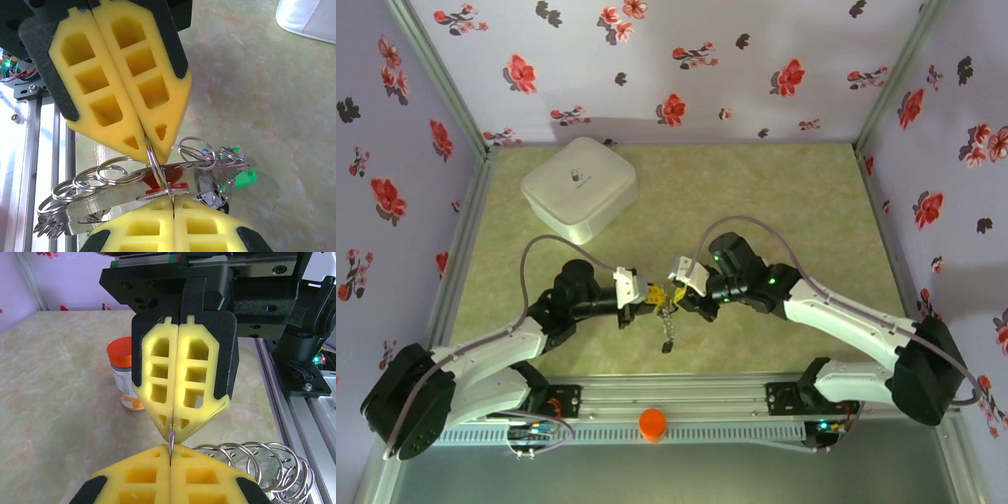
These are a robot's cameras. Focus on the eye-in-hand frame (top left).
Straight-line distance, the surface at (97, 235) to the surface at (188, 54): 30.6 cm.
Straight-line distance, the surface at (153, 30) to the surface at (100, 94): 3.1 cm.
Straight-line distance, the surface at (11, 127) to the surface at (294, 154): 38.6 cm.
From the viewpoint of this photo, the surface at (100, 94) is 7.6 cm away.
Of the two, the surface at (33, 155) and the surface at (97, 235), the one nearest the camera is the surface at (97, 235).
Comparing the surface at (188, 54) with the surface at (294, 154), the object at greater depth is the surface at (188, 54).
From the camera's viewpoint, the closer of the surface at (11, 127) and the surface at (153, 30) is the surface at (153, 30).
